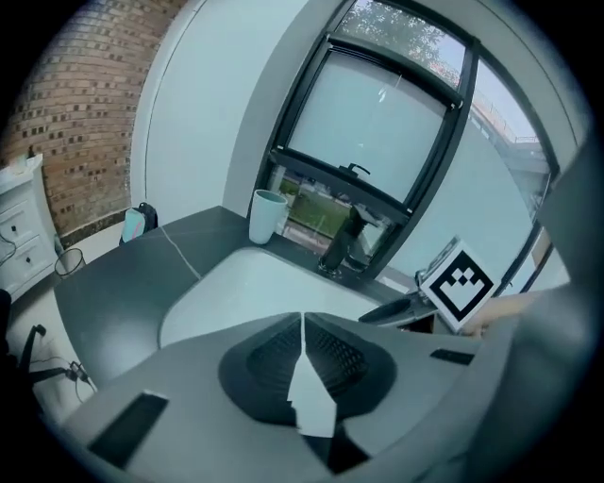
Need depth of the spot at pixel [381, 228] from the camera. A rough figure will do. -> It's 1.08 m away.
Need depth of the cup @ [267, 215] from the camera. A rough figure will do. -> It's 0.37 m away.
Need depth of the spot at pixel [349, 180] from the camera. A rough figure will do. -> It's 0.93 m away.
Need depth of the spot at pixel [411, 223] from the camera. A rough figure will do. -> It's 0.92 m away.
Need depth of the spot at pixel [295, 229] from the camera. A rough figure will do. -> It's 1.25 m away.
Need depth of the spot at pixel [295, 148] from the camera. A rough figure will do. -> It's 0.97 m away.
